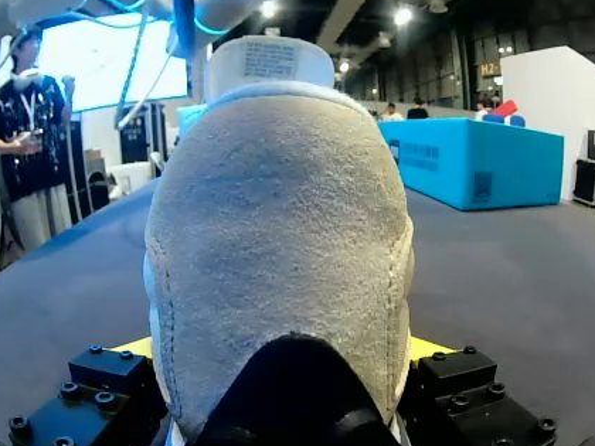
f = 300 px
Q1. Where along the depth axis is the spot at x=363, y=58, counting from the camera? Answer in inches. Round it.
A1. 260 in

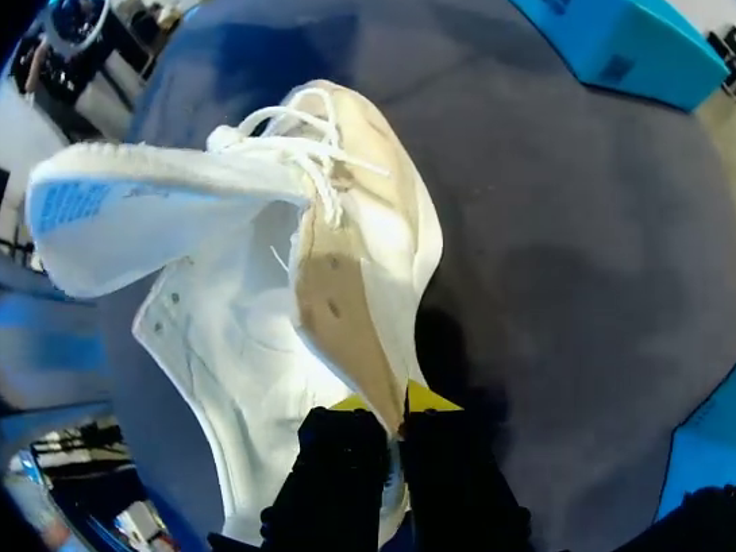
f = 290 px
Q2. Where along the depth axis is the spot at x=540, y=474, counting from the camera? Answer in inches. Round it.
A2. 6 in

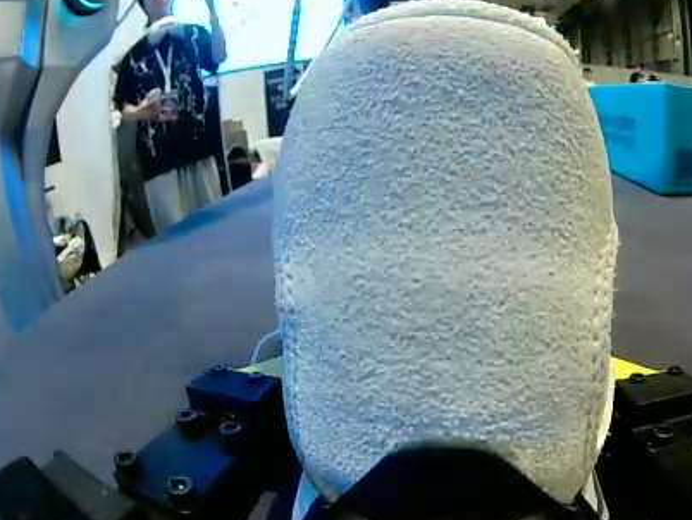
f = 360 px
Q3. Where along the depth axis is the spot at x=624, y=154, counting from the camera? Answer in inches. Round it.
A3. 15 in

